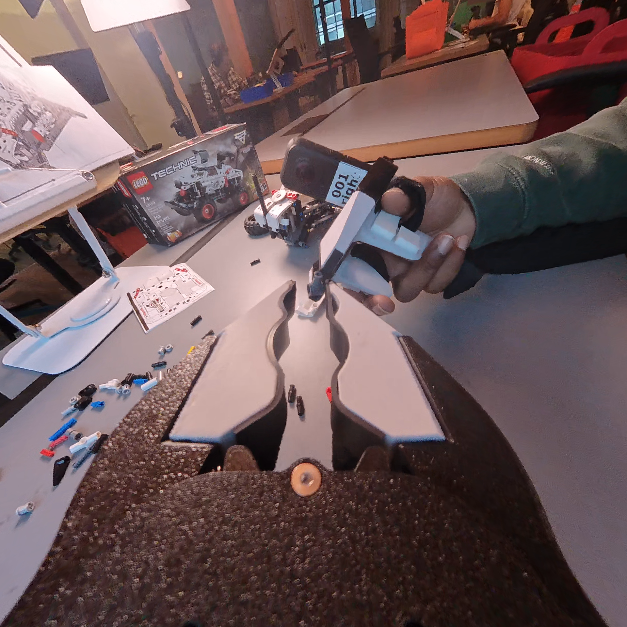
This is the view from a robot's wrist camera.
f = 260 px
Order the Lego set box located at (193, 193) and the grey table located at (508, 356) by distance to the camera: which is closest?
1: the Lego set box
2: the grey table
2
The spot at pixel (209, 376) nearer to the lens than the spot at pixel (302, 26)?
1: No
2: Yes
2
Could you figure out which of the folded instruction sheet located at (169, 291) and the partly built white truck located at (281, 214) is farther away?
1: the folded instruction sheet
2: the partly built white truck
1
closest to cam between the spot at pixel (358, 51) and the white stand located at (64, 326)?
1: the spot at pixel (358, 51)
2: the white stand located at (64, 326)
2
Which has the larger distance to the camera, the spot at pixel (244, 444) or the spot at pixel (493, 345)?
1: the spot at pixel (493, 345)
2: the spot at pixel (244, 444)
1
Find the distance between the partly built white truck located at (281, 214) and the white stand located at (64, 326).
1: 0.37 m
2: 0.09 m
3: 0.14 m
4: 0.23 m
1
